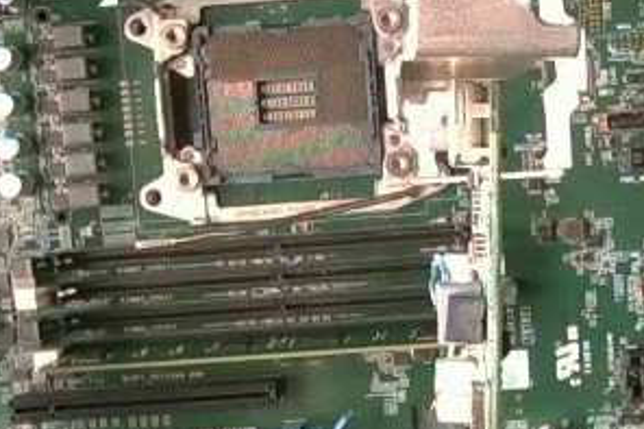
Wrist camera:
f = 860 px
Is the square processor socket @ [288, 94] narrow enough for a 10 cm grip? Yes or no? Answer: Yes
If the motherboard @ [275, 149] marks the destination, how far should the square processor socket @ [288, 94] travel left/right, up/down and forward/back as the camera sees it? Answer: Left by 0.4 cm, down by 1.8 cm, forward by 0.1 cm
